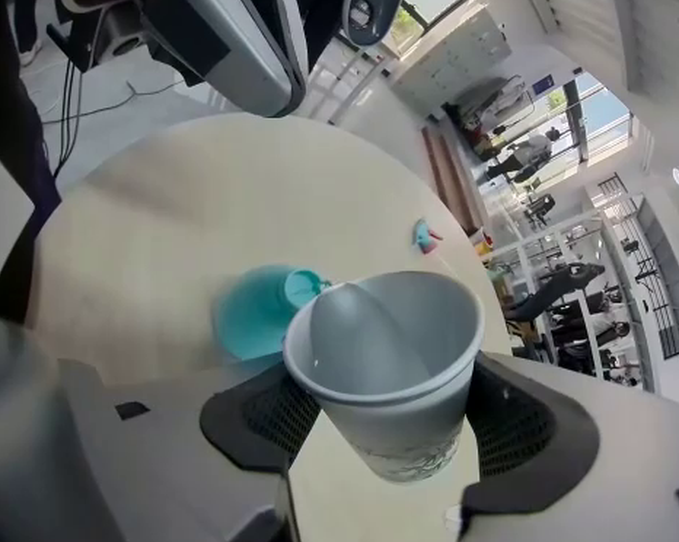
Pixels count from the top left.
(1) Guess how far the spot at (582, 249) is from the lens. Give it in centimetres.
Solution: 383.8
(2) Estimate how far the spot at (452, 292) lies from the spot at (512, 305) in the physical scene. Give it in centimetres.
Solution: 158.4
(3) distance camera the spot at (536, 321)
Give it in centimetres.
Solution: 127.9
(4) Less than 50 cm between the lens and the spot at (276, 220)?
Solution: Yes
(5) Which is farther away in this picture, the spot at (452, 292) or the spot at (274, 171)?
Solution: spot at (274, 171)
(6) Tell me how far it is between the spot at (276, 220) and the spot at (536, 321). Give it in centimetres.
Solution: 194.2
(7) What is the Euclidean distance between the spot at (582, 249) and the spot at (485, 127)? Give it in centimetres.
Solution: 473.9
